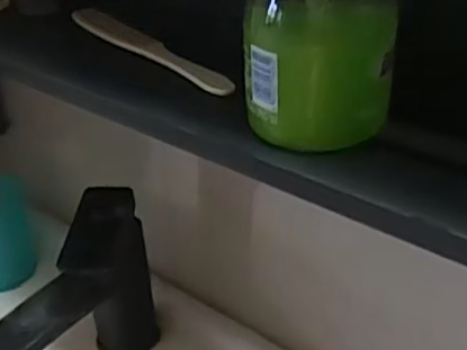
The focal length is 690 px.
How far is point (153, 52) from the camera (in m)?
0.464
